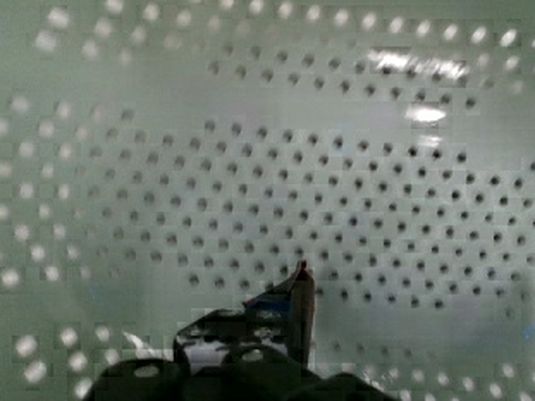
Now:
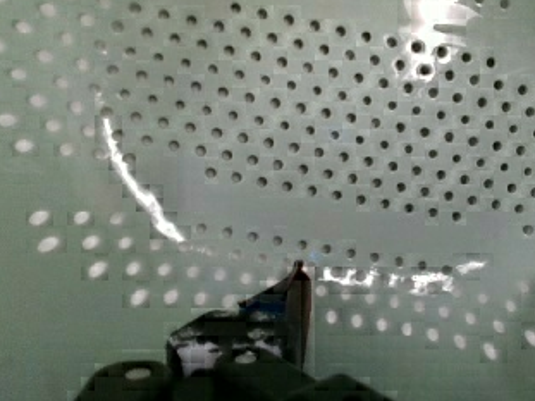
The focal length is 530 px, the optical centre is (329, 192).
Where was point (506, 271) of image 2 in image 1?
out of view
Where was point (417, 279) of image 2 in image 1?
out of view
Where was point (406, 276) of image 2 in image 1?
out of view
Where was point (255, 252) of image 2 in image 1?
out of view
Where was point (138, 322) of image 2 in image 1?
out of view
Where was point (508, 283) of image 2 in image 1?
out of view
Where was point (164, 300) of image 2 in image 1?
out of view
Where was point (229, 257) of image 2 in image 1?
out of view
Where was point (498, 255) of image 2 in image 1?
out of view
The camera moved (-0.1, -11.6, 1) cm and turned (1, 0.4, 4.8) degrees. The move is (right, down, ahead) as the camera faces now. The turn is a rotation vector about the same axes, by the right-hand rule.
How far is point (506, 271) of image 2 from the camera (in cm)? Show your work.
Match in image 1: out of view, so can't triangulate
Estimated depth ≈ 18.4 cm
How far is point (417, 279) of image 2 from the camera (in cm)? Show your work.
Match in image 1: out of view, so can't triangulate
Estimated depth ≈ 18.5 cm
